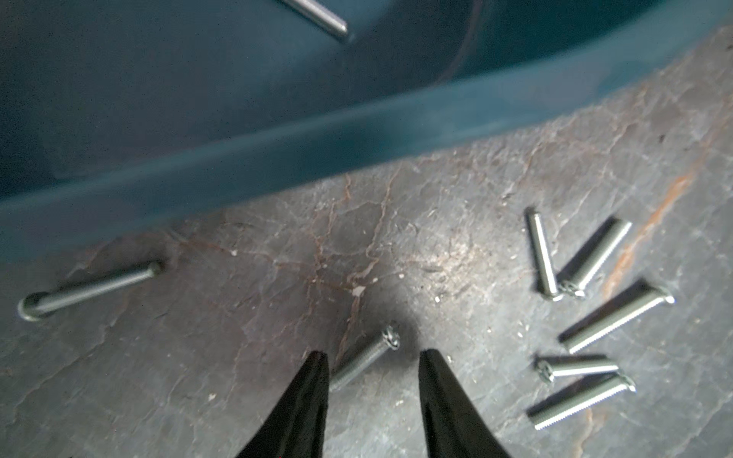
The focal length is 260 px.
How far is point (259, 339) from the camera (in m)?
0.10
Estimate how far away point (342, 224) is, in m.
0.09
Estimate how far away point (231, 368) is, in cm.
9.9
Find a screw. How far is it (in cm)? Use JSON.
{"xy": [385, 342], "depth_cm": 10.0}
